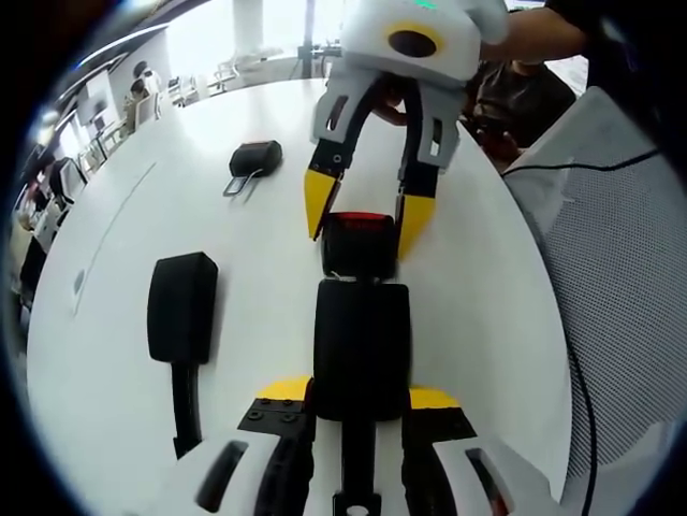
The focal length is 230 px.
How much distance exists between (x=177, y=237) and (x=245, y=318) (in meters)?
0.120

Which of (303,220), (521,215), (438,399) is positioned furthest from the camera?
(521,215)

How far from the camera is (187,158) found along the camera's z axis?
23.8cm

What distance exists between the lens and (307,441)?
0.205 feet

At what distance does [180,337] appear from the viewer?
0.104 metres

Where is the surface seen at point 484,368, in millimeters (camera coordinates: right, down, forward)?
(88, 62, 126)

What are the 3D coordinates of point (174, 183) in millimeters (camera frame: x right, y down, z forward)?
(-234, -120, 208)

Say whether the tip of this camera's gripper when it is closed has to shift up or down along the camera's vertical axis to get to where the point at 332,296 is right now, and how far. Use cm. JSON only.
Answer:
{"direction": "up", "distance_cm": 4.8}

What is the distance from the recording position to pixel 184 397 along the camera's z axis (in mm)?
101

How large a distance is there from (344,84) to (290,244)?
0.121 metres

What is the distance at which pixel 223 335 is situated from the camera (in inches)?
5.06

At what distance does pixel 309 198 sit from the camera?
13.9 cm

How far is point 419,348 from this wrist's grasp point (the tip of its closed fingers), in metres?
0.043

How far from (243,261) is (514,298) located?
21.8 centimetres

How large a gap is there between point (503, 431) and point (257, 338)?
0.179 meters

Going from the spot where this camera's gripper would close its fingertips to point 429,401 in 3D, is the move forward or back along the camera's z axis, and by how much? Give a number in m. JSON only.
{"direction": "back", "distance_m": 0.031}

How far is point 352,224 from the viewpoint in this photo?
145mm

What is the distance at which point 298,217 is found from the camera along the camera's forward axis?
0.588ft

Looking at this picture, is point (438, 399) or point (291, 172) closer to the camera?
point (438, 399)

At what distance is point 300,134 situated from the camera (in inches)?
10.02

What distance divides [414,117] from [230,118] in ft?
1.247

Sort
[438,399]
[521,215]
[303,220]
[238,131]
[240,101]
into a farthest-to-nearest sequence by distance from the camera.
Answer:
1. [240,101]
2. [238,131]
3. [521,215]
4. [303,220]
5. [438,399]

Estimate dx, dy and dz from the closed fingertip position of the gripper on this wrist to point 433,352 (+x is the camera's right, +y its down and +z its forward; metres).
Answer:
(0.046, -0.010, 0.016)

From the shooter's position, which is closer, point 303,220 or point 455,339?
point 455,339

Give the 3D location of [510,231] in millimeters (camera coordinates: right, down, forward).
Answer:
(159, -45, 190)

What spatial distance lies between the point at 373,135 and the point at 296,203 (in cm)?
16.0

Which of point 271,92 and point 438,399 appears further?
point 271,92
